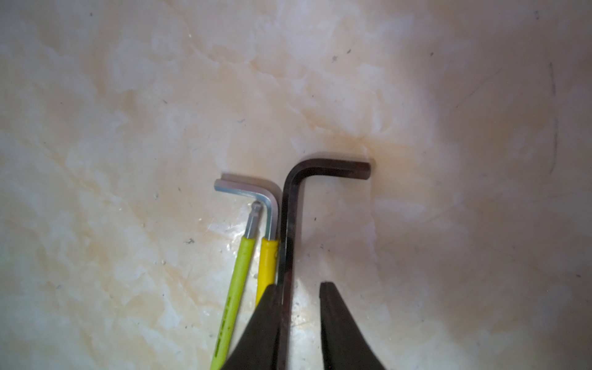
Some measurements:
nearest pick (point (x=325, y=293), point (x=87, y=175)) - Point (x=325, y=293)
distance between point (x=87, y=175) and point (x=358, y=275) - 6.6 inches
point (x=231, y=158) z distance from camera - 4.5 inches
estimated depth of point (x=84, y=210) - 5.0 inches
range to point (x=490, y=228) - 4.1 inches
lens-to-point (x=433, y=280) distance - 4.3 inches
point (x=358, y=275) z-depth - 4.4 inches
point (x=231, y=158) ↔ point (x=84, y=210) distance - 3.9 inches
